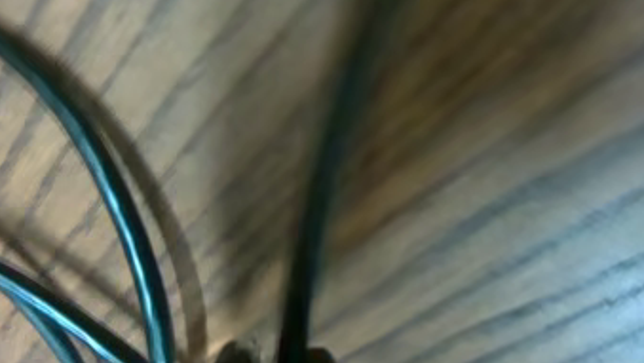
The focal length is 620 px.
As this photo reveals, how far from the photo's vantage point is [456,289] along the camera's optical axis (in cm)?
10.7

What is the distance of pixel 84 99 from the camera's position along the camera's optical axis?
10.9 cm

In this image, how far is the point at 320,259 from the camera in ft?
0.366

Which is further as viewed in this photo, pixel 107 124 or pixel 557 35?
pixel 107 124

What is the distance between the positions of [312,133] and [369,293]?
3.1cm

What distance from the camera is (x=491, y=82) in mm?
91

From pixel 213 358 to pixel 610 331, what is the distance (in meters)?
0.075

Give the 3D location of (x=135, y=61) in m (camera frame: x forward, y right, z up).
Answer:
(0.104, -0.032, 0.021)

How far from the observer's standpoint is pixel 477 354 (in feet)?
0.368

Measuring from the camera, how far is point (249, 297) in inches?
4.70

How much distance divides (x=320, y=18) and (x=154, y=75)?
31 mm

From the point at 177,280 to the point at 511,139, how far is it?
0.069 meters

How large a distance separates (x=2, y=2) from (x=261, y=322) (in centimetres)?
7.6

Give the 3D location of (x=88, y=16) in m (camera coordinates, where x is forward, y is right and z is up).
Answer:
(0.102, -0.040, 0.028)

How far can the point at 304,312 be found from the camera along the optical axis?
4.62 inches

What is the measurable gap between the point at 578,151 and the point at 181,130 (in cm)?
6.4

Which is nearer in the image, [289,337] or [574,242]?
[574,242]

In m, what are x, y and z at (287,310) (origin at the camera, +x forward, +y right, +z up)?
(0.118, -0.007, -0.024)

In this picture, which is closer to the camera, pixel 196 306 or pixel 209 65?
pixel 209 65

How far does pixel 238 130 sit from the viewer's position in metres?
0.104

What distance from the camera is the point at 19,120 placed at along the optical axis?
11.5cm
